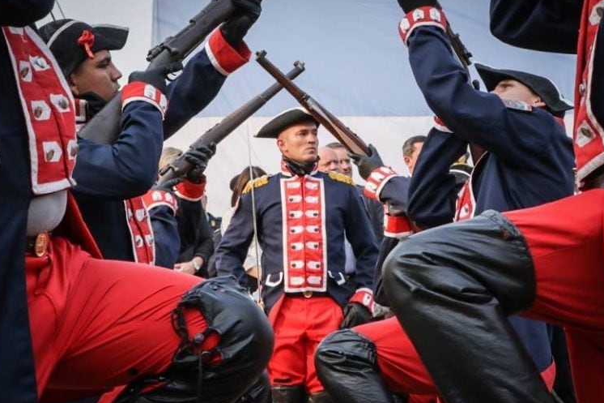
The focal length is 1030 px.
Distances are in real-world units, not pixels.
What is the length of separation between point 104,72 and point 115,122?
21.0 inches

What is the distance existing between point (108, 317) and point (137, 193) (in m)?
0.76

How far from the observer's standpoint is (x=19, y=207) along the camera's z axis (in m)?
2.64

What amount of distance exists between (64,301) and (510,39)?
5.10ft

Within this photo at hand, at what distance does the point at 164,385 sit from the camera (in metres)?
2.92

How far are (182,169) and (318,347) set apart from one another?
210 centimetres

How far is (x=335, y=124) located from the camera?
671cm

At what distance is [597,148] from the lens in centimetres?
258

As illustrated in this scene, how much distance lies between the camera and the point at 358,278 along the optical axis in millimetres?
7137

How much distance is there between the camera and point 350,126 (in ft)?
40.8

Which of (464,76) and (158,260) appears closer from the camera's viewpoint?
(464,76)

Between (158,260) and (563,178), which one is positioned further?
(158,260)

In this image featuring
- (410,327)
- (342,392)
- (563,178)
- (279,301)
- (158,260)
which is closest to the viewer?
(410,327)

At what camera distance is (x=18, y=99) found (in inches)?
106

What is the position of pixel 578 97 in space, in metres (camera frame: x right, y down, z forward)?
(0.72, -0.27, 2.69)

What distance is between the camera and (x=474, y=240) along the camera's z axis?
8.20ft

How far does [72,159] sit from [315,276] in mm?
4101

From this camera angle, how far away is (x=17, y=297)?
2596mm

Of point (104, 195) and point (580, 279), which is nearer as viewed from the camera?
point (580, 279)

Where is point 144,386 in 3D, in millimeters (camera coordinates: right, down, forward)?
(-447, 524, 2932)

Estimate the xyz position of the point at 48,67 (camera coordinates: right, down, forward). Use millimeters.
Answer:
(-702, -370, 2860)

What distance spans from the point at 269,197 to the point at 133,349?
171 inches

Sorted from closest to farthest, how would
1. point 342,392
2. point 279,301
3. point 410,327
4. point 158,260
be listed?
1. point 410,327
2. point 342,392
3. point 158,260
4. point 279,301
